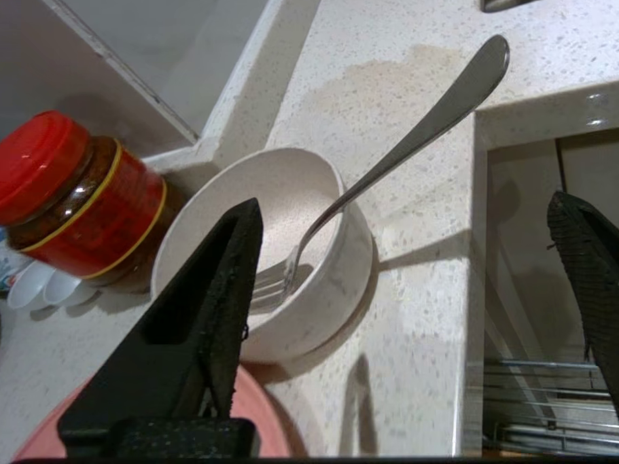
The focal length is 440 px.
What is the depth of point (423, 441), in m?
0.187
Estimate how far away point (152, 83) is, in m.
0.300
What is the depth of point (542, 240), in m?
0.430
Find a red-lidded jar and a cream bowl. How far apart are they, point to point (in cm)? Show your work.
Red-lidded jar: pixel (83, 206), depth ≈ 25.1 cm
Cream bowl: pixel (285, 176), depth ≈ 26.2 cm
Gap across the image ≈ 11.5 cm
Depth gap = 26.2 − 25.1 = 1.1 cm
Total distance = √(gap across the image² + depth gap²) = √(11.5² + 1.1²) = 11.6 cm
